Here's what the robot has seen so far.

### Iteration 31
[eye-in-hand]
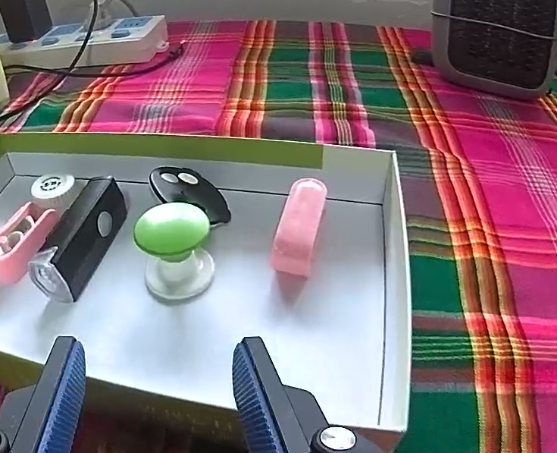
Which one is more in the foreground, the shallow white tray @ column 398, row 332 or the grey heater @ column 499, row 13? The shallow white tray
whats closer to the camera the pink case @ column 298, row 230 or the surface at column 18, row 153 The pink case @ column 298, row 230

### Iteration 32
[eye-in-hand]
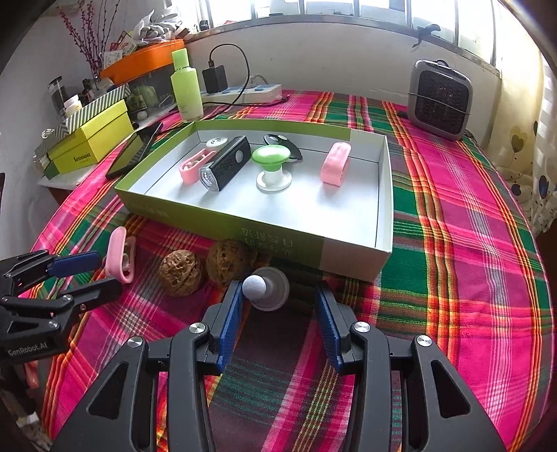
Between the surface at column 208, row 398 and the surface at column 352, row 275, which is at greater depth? The surface at column 352, row 275
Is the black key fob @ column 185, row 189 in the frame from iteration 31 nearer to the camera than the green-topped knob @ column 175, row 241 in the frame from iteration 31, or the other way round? The green-topped knob
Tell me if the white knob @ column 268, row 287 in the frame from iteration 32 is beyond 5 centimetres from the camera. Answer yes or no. Yes

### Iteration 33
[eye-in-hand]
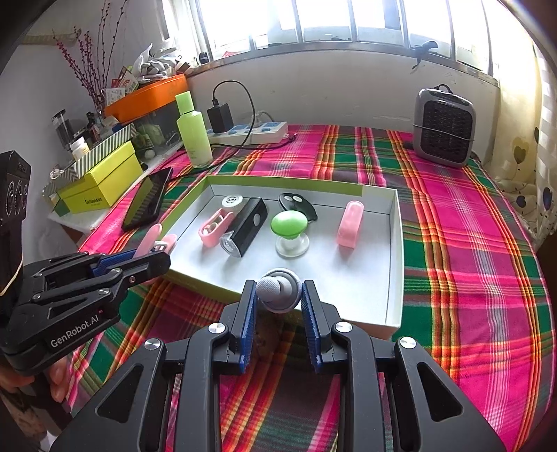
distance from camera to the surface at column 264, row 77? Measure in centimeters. Roughly 48.2 centimetres
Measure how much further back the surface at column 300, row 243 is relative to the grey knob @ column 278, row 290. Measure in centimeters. Roughly 10.7 centimetres
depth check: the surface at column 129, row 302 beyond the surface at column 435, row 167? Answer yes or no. No

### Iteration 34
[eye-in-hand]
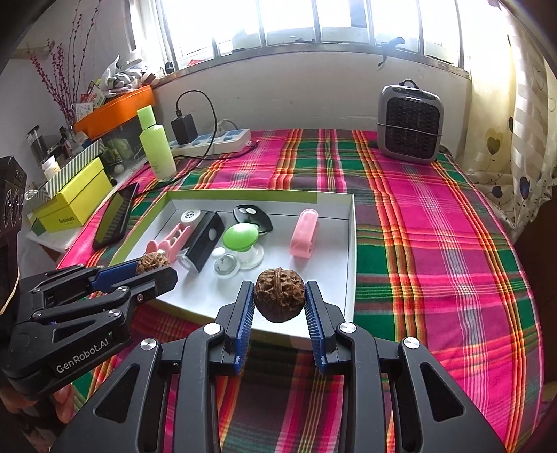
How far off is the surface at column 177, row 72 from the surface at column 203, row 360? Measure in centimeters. Roughly 71.6 centimetres

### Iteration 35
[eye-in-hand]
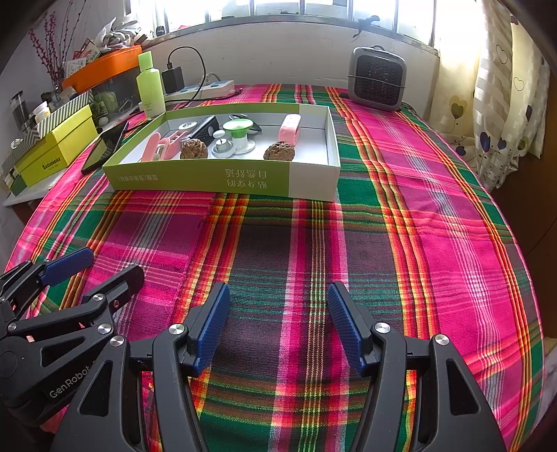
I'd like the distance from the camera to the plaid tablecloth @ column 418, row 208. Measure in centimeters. Roughly 16.8 centimetres
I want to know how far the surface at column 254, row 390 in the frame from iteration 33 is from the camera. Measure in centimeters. Roughly 12.3 centimetres
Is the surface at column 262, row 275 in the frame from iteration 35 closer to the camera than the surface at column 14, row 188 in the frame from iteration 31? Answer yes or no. Yes
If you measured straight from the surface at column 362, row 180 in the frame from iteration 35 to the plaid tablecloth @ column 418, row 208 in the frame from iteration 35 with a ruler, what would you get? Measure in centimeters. Roughly 6.1 centimetres
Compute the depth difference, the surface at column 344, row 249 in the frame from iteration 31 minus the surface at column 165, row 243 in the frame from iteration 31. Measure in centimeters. Roughly 4.1 centimetres
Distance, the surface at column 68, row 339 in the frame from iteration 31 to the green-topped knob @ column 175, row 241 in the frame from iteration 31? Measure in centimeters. Roughly 9.0 centimetres
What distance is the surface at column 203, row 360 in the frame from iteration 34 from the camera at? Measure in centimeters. Roughly 6.0 centimetres
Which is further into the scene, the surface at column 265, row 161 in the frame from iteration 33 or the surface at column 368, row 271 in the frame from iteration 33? The surface at column 265, row 161 in the frame from iteration 33
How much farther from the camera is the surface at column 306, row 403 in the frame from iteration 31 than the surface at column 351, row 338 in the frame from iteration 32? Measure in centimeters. 2.1 centimetres
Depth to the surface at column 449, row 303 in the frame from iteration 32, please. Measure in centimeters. Roughly 10.7 centimetres
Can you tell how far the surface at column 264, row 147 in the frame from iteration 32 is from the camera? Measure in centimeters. Roughly 17.9 centimetres
